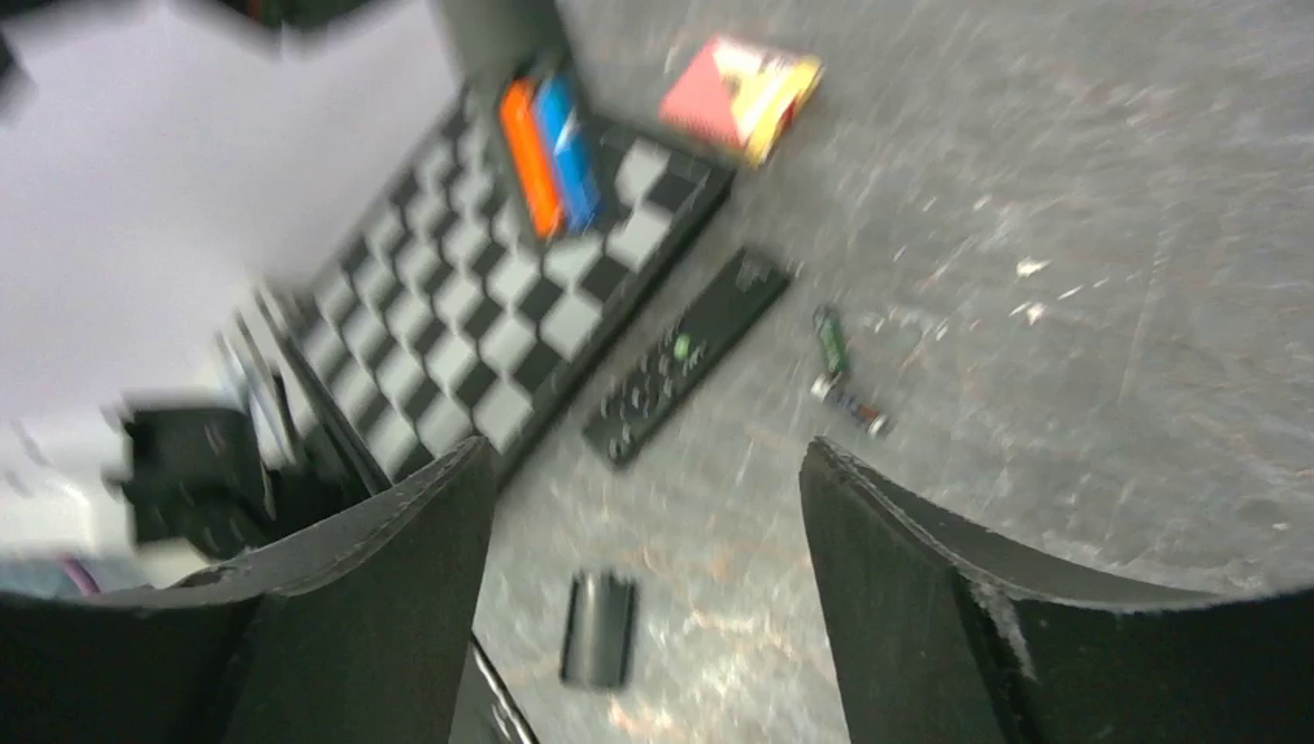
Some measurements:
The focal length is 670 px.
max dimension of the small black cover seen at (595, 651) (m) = 0.058
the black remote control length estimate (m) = 0.149
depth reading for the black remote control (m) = 0.385
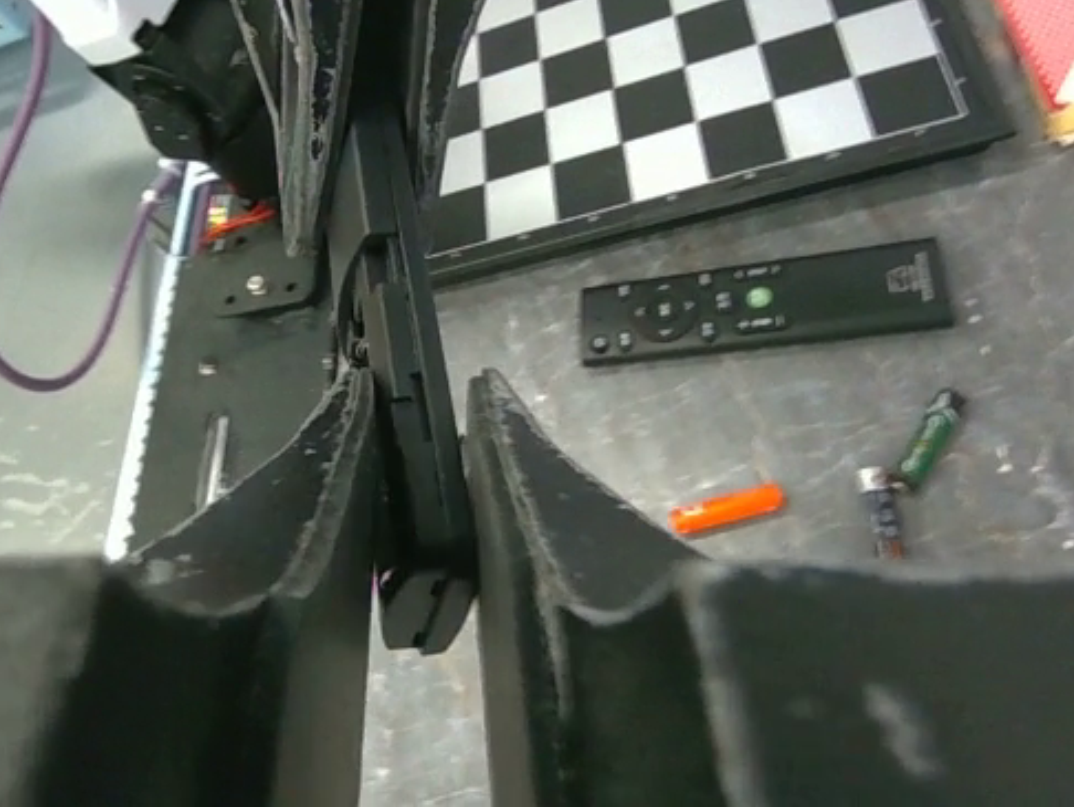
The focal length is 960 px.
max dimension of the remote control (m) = 0.147
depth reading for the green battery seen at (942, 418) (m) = 0.354
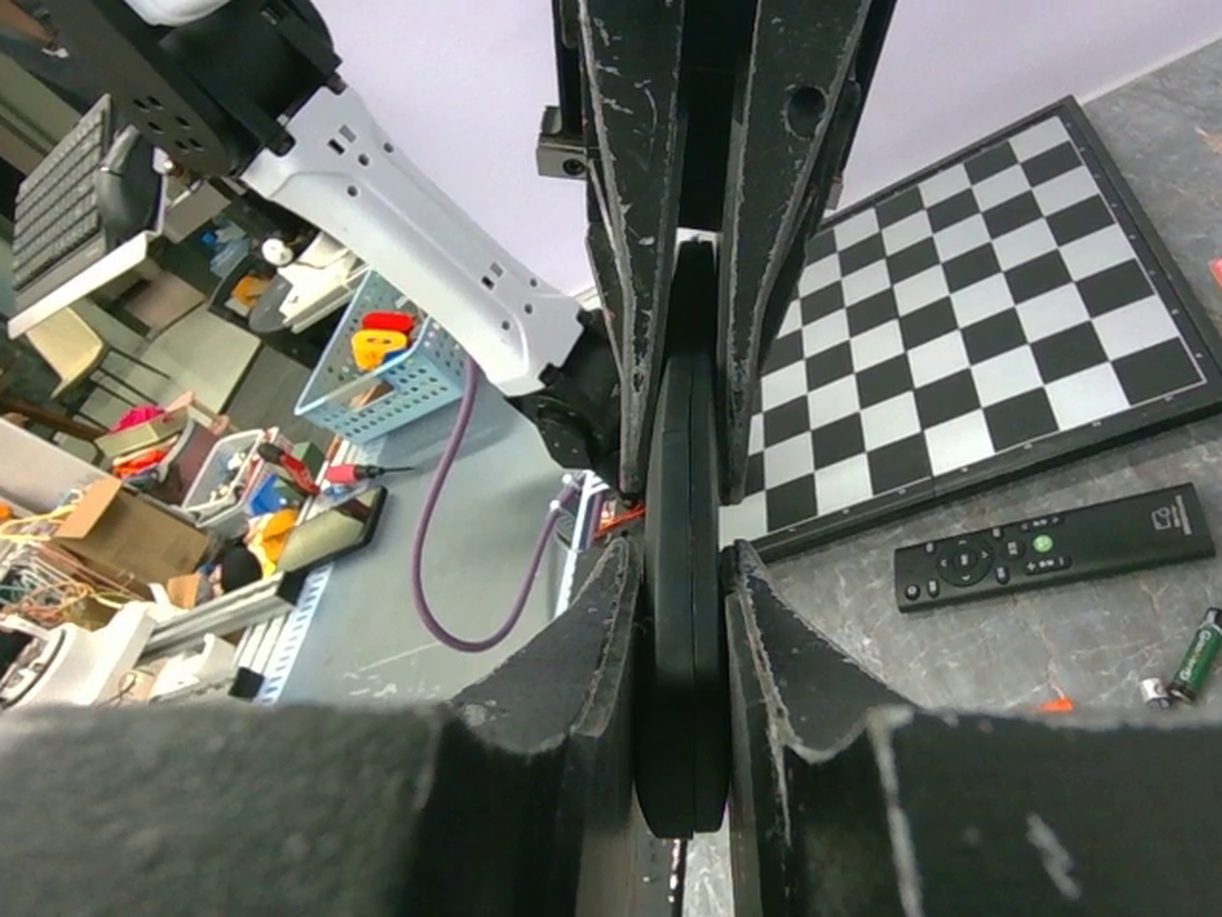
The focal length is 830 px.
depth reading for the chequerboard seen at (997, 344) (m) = 0.496
